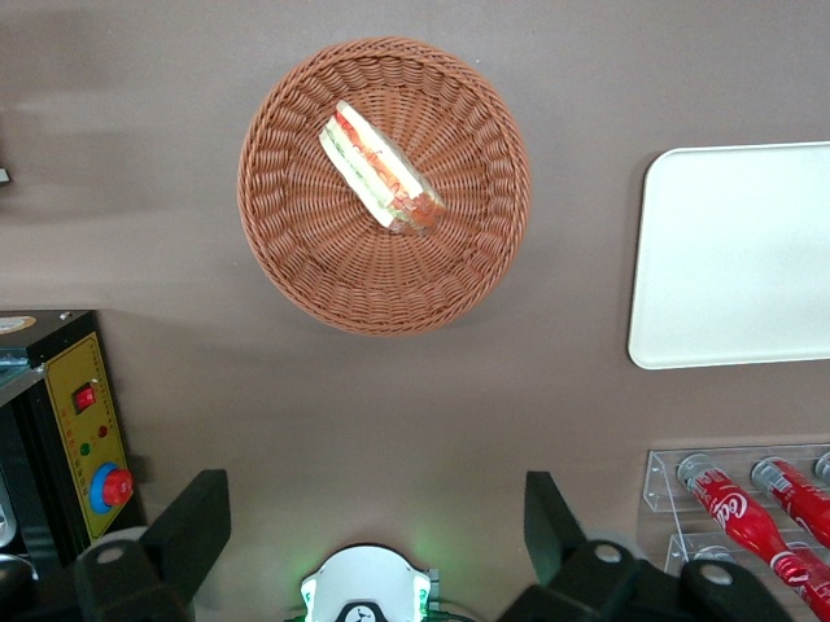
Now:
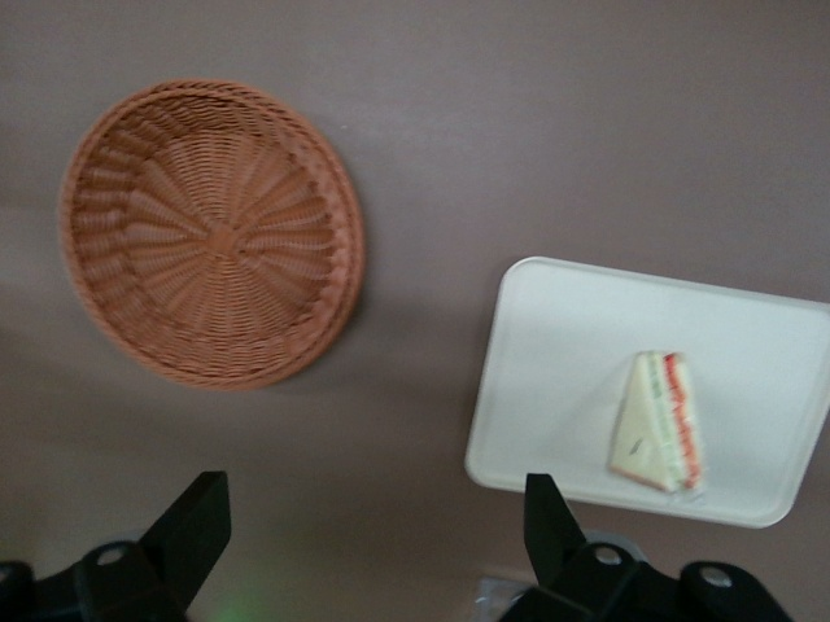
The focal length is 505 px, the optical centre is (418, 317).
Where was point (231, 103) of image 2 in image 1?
[384, 58]
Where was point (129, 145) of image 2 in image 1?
[286, 123]
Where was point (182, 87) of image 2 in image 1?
[337, 53]
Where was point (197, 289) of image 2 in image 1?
[364, 247]
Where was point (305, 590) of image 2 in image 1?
[495, 496]
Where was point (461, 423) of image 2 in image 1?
[618, 319]
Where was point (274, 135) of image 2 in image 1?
[418, 82]
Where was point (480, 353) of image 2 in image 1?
[630, 251]
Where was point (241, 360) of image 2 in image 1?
[420, 304]
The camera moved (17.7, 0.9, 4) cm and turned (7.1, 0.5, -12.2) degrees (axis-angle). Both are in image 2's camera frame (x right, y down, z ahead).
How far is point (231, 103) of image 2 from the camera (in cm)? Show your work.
In image 1: (384, 58)
Lens distortion: small
Without the rotation = (384, 58) rotated by (-7.1, -0.5, 12.2) degrees = (428, 131)
Shift in x = 428 - 231 = 197 px
Pixels from centre = 428 - 418 = 10 px
Depth = (focal length · move right - pixels from centre · move ahead) / shift = (505 · 17.7 - 10 · 4) / 197 = (8938.5 - 40) / 197 = 8898.5 / 197 = 45.2 cm
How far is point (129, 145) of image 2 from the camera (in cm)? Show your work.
In image 1: (286, 123)
Lens distortion: small
Without the rotation = (286, 123) rotated by (-7.1, -0.5, 12.2) degrees = (323, 169)
Shift in x = 323 - 129 = 194 px
Pixels from centre = 323 - 418 = -95 px
Depth = (focal length · move right - pixels from centre · move ahead) / shift = (505 · 17.7 - (-95) · 4) / 194 = (8938.5 - (-380)) / 194 = 9318.5 / 194 = 48.0 cm
